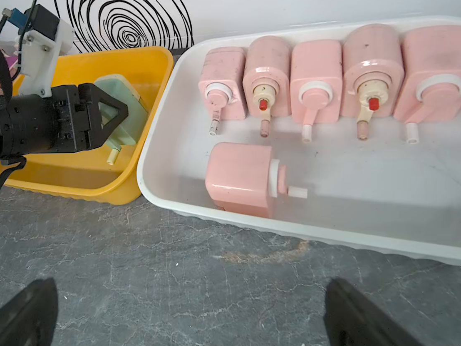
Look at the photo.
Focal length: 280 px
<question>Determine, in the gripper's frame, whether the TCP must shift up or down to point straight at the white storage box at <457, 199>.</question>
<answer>down</answer>
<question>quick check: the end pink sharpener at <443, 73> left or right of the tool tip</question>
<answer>right</answer>
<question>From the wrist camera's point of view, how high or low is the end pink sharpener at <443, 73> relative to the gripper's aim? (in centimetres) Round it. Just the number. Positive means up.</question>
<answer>2</answer>
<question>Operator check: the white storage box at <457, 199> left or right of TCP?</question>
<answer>right</answer>
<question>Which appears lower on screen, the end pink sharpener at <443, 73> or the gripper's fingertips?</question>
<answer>The gripper's fingertips</answer>
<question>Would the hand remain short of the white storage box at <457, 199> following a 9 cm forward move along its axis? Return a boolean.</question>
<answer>True</answer>
